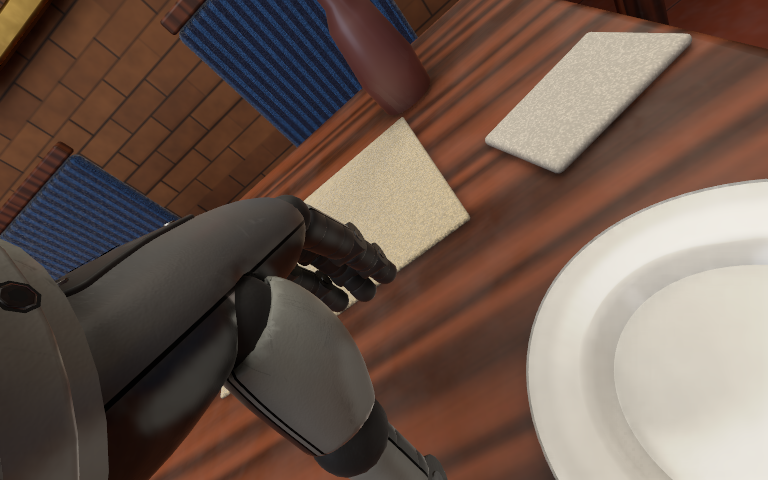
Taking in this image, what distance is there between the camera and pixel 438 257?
31.1cm

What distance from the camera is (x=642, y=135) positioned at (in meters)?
0.257

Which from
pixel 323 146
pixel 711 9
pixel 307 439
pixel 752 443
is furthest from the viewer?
pixel 711 9

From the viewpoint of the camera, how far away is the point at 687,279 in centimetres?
19.0

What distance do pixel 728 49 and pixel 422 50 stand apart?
38.4cm

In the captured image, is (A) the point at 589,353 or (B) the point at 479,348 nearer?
(A) the point at 589,353

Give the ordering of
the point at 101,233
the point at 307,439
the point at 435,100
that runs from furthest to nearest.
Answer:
the point at 101,233
the point at 435,100
the point at 307,439

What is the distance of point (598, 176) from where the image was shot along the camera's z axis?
0.260m

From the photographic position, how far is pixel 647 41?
0.286 meters

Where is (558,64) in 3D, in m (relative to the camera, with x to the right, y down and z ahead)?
(0.150, -0.151, 0.336)

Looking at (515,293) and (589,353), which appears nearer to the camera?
(589,353)

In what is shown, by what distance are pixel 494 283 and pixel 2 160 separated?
2.460 m

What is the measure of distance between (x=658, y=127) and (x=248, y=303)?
28.4 cm

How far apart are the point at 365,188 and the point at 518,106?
17.8cm

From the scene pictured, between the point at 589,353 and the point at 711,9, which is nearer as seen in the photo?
the point at 589,353

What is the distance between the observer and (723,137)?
0.731 ft

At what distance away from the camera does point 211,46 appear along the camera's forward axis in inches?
47.14

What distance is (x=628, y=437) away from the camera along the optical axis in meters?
0.168

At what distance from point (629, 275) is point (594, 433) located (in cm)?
7.9

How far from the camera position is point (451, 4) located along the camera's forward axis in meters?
1.815

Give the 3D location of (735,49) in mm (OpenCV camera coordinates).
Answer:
(225, -122, 249)

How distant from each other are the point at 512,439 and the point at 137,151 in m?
2.214

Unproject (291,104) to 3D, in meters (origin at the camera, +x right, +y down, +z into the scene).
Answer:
(-0.321, -0.470, 1.352)
